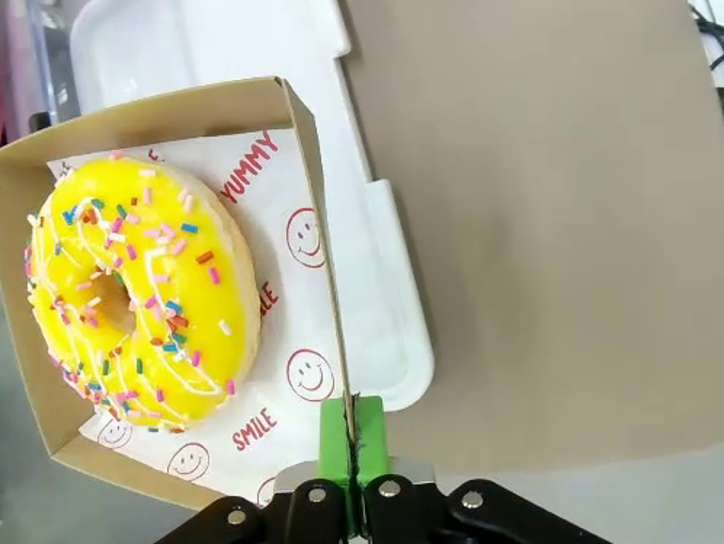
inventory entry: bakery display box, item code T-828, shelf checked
1. Distance of point (70,489) relative to the yellow donut near (143,296)? Answer in a sentence.
Between the yellow donut near (143,296) and point (70,489), the distance is 304.8 centimetres.
2. How much distance separates the camera from point (70,489)? Answer in a sentence.
The camera is separated from point (70,489) by 245.9 centimetres.
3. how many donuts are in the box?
there's one donut in the box.
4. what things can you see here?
i can see a frosted donut on printed paper in a cardboard box, a white plastic tray or lid, a flat brown surface and a black gripper with green tips.
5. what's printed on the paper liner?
it has red smiley faces and the words "yummy" and "smile" on it.
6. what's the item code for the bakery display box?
the item code is T-828.
